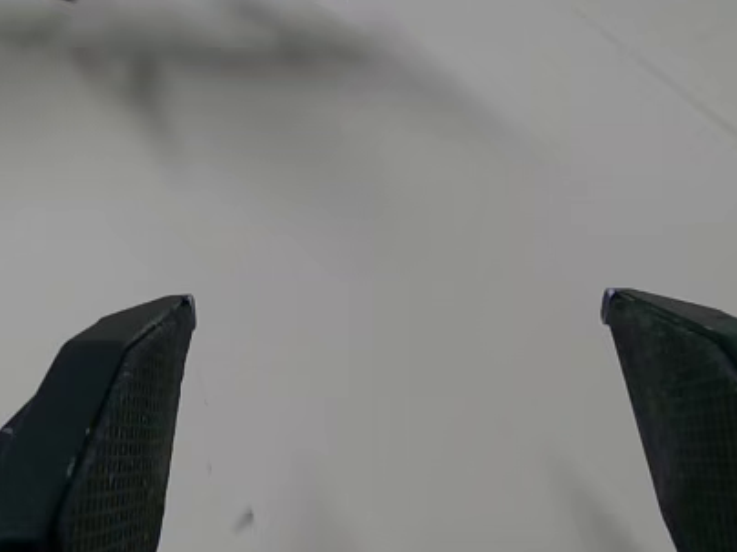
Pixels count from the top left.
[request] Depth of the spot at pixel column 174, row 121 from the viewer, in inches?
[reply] around 10.8 in
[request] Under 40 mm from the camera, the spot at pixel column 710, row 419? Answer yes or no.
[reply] no
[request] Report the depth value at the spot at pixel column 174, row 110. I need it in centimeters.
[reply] around 27.9 cm
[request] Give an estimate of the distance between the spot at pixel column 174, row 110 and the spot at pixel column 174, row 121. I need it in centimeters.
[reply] around 0.6 cm
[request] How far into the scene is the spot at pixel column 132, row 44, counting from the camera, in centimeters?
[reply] around 30.3 cm
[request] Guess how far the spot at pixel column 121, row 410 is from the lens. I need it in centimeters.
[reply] around 7.1 cm
